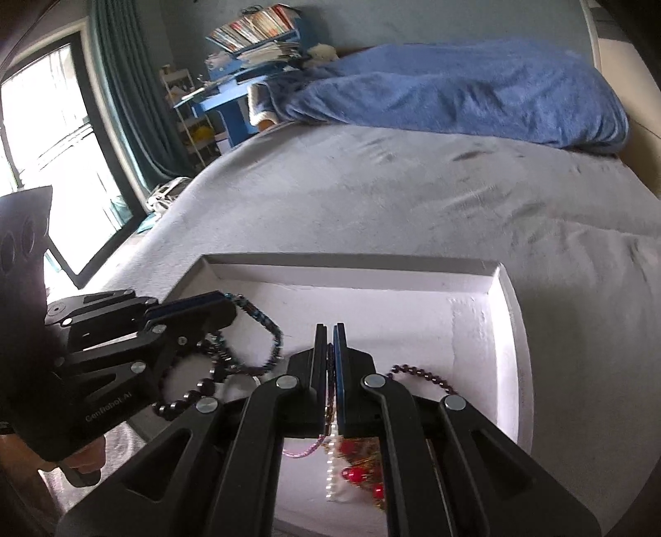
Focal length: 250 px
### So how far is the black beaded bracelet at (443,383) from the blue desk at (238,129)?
199.1 cm

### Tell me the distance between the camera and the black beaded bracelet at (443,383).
13.9 cm

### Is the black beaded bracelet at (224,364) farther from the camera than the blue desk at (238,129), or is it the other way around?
the blue desk

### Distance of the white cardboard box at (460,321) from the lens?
17.0 cm

